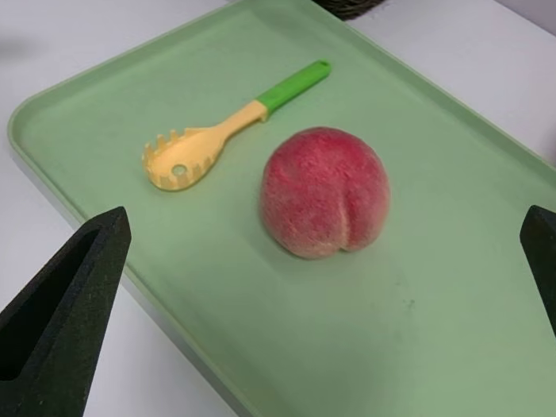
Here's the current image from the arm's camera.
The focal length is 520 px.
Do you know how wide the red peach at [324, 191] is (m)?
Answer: 0.070m.
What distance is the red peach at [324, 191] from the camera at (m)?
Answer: 0.260m.
